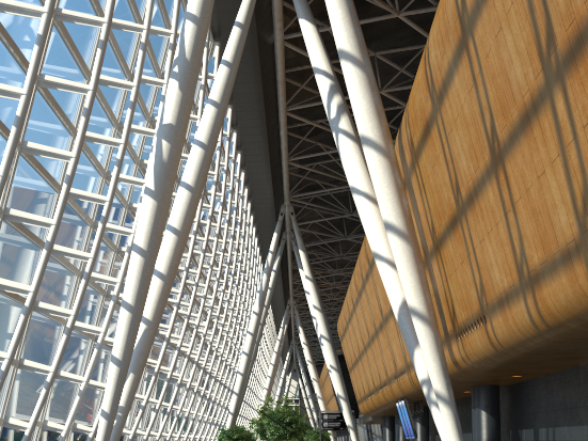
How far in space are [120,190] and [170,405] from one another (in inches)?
494

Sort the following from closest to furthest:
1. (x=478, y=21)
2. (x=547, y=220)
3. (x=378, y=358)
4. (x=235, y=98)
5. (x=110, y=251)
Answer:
(x=547, y=220), (x=478, y=21), (x=110, y=251), (x=378, y=358), (x=235, y=98)

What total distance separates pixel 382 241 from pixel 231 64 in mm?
5884

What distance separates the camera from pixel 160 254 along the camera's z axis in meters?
21.5

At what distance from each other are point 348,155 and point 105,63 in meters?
6.17

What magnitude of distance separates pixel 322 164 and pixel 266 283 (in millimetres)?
6926

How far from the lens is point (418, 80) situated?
1629cm

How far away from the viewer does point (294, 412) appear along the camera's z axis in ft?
167

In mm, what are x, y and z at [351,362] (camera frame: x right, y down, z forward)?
(2737, 6659, 44357)

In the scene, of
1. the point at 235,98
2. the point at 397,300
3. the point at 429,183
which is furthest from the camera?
the point at 235,98

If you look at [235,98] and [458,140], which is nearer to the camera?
[458,140]

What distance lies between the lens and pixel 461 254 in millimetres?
15988

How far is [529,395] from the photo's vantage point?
66.4 ft

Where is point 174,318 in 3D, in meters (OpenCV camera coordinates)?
(-3.57, 2.90, 27.97)

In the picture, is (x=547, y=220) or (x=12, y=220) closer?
(x=547, y=220)

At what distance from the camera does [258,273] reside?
61.1 m

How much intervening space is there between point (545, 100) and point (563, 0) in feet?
4.29

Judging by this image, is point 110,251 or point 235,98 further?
point 235,98

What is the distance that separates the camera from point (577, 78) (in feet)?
30.9

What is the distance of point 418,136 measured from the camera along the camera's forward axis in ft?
56.1

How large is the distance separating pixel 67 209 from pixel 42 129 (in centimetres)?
269

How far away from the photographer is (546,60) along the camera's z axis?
1012cm

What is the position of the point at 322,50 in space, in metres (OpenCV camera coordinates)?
(0.65, -3.99, 23.72)
